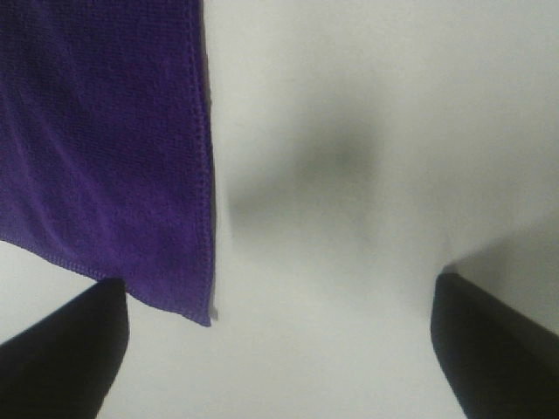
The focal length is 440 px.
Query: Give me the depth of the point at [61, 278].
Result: approximately 20.5 centimetres
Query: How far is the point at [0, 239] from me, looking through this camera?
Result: approximately 21.5 centimetres
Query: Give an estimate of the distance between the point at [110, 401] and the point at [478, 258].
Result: approximately 21.4 centimetres
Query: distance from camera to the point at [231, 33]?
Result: approximately 11.7 centimetres
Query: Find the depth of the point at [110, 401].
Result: approximately 24.1 centimetres
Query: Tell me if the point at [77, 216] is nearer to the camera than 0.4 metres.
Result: yep
